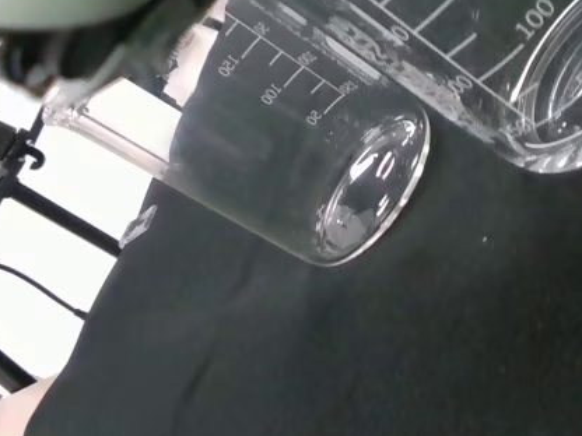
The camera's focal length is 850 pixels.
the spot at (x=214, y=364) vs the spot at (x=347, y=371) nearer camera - the spot at (x=347, y=371)
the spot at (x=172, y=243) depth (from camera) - 45.9 centimeters
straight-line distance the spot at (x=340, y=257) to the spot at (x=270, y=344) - 4.1 centimeters
